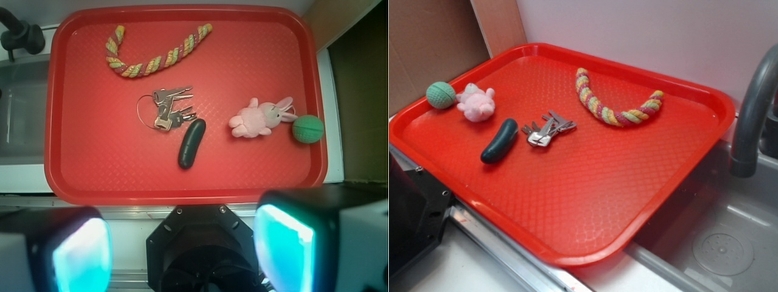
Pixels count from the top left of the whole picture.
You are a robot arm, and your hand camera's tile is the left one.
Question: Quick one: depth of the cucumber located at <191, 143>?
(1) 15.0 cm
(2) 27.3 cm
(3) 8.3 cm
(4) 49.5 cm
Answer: (2)

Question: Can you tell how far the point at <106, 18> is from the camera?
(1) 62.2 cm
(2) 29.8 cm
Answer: (2)

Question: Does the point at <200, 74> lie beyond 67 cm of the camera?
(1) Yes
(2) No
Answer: (2)

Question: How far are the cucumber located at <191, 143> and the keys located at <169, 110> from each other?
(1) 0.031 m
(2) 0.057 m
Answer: (2)

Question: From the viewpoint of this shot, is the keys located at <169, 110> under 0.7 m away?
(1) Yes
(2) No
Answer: (1)

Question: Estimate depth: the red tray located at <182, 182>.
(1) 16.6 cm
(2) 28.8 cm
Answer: (2)

